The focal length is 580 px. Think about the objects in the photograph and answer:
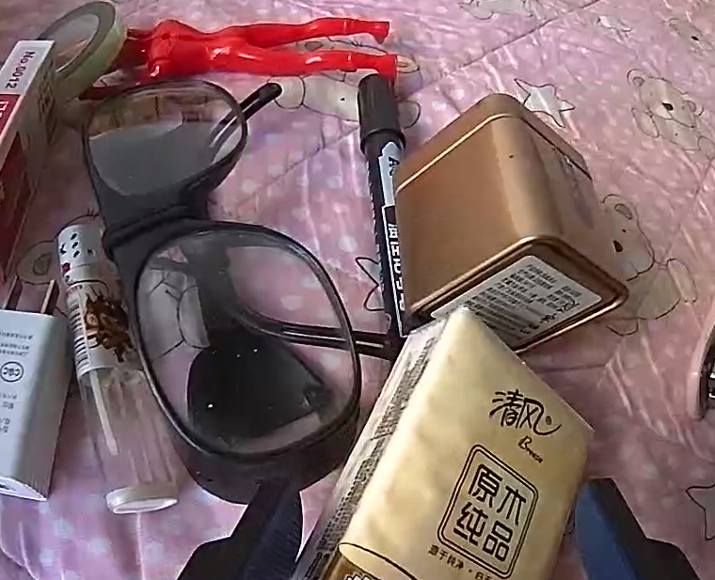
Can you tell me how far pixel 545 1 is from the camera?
309 millimetres

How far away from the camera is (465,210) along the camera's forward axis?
5.57 inches

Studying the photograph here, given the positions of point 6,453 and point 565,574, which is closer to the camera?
point 6,453

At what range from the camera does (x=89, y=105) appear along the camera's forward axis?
197 mm

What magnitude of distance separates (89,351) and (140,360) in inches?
0.64

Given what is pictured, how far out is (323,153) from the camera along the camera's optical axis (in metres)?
0.201

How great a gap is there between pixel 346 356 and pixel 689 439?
0.390 feet

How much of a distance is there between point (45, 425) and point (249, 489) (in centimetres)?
5.4

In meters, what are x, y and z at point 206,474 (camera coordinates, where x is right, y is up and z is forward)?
(-0.037, -0.043, 0.130)

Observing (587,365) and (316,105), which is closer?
(587,365)

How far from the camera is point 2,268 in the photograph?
0.150 meters

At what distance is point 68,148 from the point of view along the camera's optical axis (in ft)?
0.603

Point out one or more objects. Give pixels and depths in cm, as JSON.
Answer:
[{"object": "tissue pack", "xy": [452, 511], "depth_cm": 10.9}]

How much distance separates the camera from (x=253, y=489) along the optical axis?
131mm

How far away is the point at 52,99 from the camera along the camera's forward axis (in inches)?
6.69

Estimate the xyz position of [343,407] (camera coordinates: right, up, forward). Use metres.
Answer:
(-0.004, -0.030, 0.144)

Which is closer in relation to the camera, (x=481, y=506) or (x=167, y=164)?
(x=481, y=506)

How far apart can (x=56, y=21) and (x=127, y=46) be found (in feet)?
0.133
